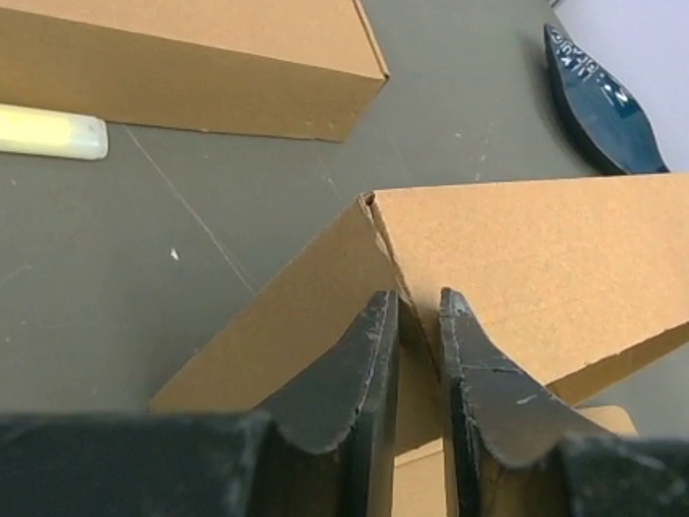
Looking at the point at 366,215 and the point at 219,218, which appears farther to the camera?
the point at 219,218

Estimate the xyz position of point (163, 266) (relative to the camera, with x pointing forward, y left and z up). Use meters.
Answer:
(0.323, 0.089, -0.004)

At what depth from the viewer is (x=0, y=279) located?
0.28 meters

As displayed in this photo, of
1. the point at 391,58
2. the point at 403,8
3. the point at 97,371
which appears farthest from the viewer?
the point at 403,8

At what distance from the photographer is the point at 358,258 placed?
159mm

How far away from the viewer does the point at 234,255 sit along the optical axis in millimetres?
347

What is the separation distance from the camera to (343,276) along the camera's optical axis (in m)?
0.17

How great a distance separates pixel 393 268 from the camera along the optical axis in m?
0.15

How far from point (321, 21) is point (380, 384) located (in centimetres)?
33.4

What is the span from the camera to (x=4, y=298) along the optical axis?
0.917 ft

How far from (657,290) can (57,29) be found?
0.895 feet

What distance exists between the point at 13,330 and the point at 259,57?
0.18 metres

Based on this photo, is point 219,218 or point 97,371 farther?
point 219,218

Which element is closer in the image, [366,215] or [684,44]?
[366,215]

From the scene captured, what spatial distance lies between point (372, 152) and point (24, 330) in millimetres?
252

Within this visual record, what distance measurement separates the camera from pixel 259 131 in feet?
1.29

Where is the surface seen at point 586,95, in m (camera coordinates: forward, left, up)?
(0.650, -0.263, 0.176)

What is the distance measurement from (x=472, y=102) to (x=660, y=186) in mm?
326

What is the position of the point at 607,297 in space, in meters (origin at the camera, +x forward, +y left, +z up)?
(0.188, -0.081, -0.012)

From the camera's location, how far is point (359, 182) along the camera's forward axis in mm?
426

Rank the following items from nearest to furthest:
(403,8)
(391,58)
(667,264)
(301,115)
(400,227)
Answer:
(400,227) < (667,264) < (301,115) < (391,58) < (403,8)

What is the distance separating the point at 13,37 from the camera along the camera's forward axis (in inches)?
11.23

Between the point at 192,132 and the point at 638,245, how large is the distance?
0.26 meters
